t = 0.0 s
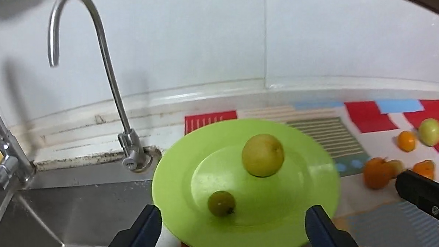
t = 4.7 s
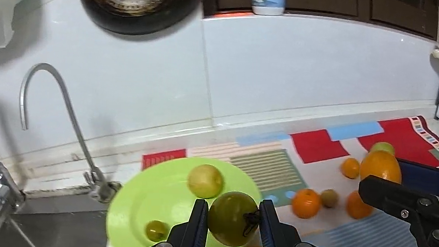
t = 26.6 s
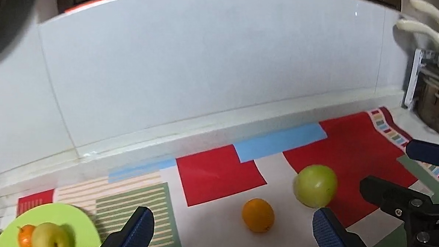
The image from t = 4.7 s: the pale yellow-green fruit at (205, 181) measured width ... 2.0 inches
